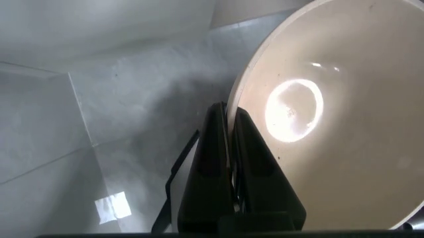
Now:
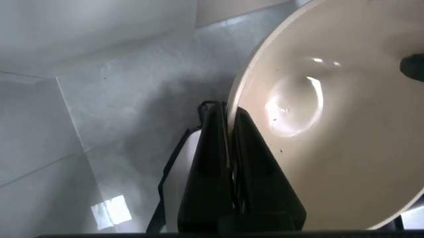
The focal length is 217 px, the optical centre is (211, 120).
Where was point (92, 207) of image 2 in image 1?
[96, 202]
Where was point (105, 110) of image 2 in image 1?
[114, 107]
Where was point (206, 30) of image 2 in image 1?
[218, 32]
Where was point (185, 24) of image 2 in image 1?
[199, 25]
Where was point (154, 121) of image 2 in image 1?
[162, 120]
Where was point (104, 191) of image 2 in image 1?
[110, 186]
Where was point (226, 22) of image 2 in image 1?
[239, 25]
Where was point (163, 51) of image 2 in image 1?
[174, 51]
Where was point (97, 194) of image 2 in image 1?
[103, 188]
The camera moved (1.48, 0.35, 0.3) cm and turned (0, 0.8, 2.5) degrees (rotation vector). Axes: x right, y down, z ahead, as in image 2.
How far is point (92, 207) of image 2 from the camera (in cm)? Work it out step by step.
Match in image 1: (96, 202)
Lens distortion: small
With the camera's turn undone = (96, 202) rotated by (0, -0.8, -2.5) degrees = (96, 208)
Parallax in x = 96 - 92 = 4 px, too small to triangulate
Depth by eye: about 65.0 cm
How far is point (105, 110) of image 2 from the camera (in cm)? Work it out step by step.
Match in image 1: (114, 107)
Lens distortion: small
With the camera's turn undone = (114, 107) rotated by (0, -0.8, -2.5) degrees = (110, 111)
Parallax in x = 110 - 105 = 5 px, too small to triangulate
Depth by eye: about 66.6 cm
